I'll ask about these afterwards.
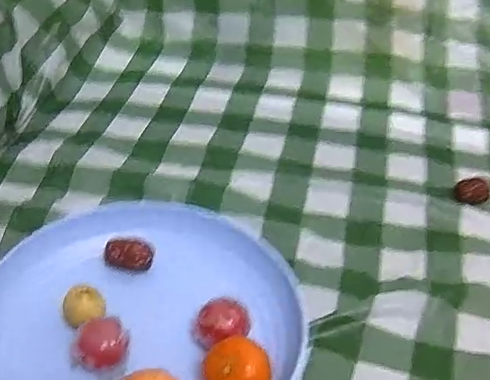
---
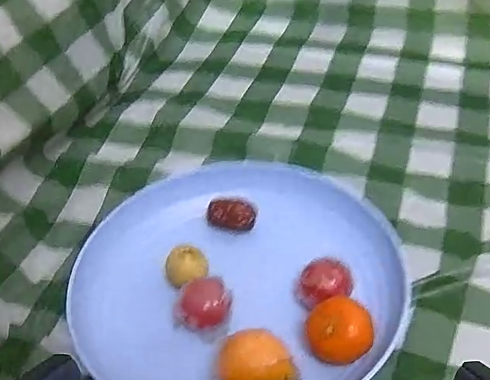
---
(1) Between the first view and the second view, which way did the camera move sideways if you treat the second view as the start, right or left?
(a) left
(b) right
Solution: b
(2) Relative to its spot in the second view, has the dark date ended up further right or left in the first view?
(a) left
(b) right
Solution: a
